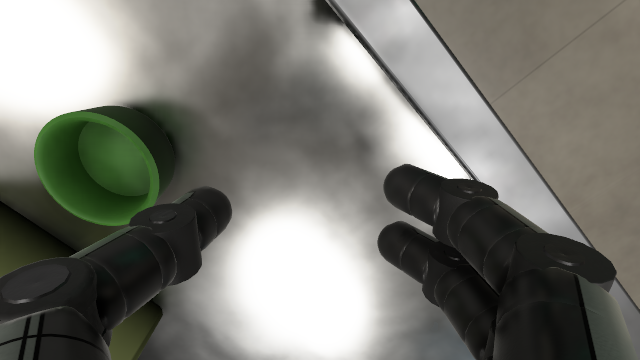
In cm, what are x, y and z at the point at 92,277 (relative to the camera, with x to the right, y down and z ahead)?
(-5.1, 2.2, 7.7)

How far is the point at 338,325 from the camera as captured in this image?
220 mm

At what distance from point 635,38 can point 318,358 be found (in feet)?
4.123

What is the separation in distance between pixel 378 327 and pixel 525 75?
1051mm

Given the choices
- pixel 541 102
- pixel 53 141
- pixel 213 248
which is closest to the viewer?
pixel 53 141

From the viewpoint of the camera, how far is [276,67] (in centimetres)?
15.9

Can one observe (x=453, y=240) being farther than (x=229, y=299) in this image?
No

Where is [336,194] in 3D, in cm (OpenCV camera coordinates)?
(0.9, 0.8, 18.3)

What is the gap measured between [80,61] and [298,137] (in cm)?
10.5

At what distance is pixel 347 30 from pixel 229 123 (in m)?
0.070

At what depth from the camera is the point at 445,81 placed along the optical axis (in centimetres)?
14.0

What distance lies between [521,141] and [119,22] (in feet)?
3.890

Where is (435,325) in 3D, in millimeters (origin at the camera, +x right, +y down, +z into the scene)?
(72, 91, 218)

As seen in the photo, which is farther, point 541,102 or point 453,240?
point 541,102

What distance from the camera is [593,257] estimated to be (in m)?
0.071

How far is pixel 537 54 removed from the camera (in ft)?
3.252

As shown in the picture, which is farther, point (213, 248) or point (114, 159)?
point (213, 248)

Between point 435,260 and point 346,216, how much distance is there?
83mm

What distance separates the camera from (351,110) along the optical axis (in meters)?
0.166

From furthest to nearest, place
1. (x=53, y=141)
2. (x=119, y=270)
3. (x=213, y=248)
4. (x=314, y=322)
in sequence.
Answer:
(x=314, y=322) > (x=213, y=248) > (x=53, y=141) > (x=119, y=270)

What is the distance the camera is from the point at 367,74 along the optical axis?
15.9 cm

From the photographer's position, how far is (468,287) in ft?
0.319

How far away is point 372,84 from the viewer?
16.1 cm
